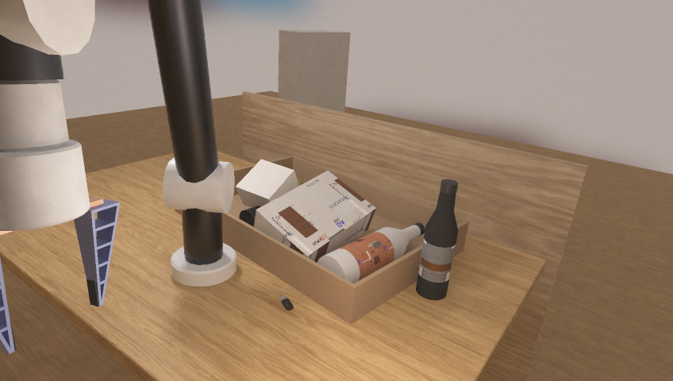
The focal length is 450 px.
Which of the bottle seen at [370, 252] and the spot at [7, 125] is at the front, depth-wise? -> spot at [7, 125]
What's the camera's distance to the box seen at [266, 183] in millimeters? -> 1050
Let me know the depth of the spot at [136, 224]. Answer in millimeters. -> 1072
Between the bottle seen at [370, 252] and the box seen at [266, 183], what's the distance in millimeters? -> 317
